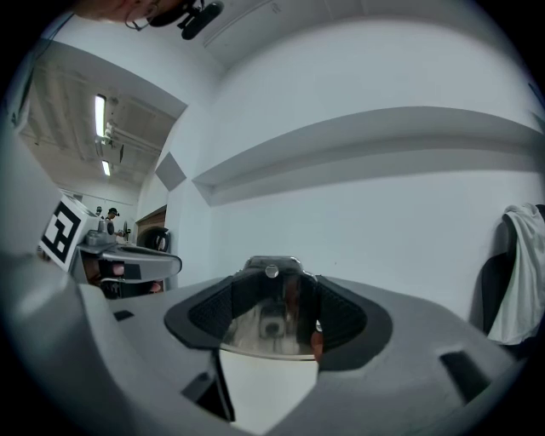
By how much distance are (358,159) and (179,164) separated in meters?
0.951

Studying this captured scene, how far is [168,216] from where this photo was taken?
2.633 ft

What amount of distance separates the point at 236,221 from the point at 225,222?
0.308ft

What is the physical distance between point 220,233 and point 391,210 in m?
0.816

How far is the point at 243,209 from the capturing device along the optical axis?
2.186ft

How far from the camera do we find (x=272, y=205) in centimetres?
57.9

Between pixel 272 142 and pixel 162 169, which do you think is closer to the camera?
pixel 272 142

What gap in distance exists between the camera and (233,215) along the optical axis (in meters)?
0.696

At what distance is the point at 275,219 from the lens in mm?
560

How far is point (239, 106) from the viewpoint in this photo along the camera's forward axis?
1.992ft

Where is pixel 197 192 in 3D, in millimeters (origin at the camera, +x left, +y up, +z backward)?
(495, 147, -770)

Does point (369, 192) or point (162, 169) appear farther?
point (162, 169)

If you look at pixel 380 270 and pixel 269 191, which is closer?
pixel 380 270

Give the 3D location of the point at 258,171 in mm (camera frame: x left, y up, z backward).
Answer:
(78, 229, -653)

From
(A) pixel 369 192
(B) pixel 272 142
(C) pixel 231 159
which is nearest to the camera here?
(A) pixel 369 192

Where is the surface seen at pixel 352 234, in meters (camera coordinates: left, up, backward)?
(-0.272, -0.066, -0.397)

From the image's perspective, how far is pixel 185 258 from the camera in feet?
2.145

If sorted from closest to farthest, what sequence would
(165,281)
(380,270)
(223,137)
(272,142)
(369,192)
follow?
1. (380,270)
2. (369,192)
3. (272,142)
4. (223,137)
5. (165,281)

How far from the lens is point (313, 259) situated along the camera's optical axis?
0.450 metres

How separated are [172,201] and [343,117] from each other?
42.94 inches

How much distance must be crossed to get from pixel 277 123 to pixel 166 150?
0.798 m

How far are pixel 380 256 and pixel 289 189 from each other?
426mm

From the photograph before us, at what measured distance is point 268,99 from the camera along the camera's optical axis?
19.17 inches
